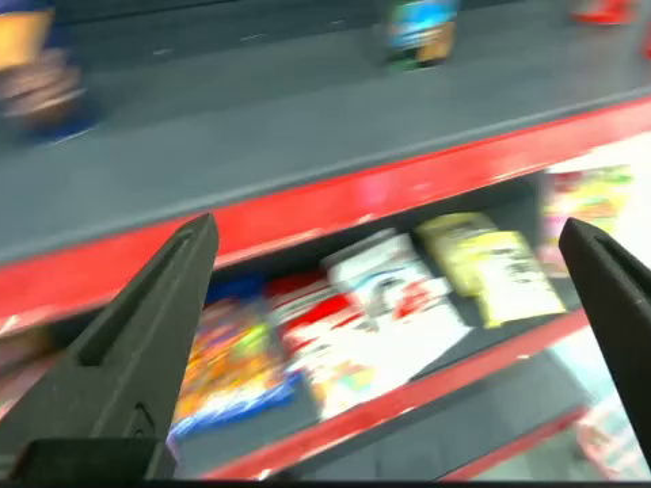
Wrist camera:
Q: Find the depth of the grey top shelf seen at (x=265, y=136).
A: I'd estimate 39.3 centimetres.
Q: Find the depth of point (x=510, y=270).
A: I'd estimate 75.3 centimetres.
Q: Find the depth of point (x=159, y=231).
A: I'd estimate 31.7 centimetres.
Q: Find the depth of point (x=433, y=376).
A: I'd estimate 65.6 centimetres.
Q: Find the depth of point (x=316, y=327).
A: I'd estimate 67.3 centimetres.
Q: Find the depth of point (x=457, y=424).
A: I'd estimate 95.7 centimetres.
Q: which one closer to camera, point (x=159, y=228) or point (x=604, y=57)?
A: I'd say point (x=159, y=228).
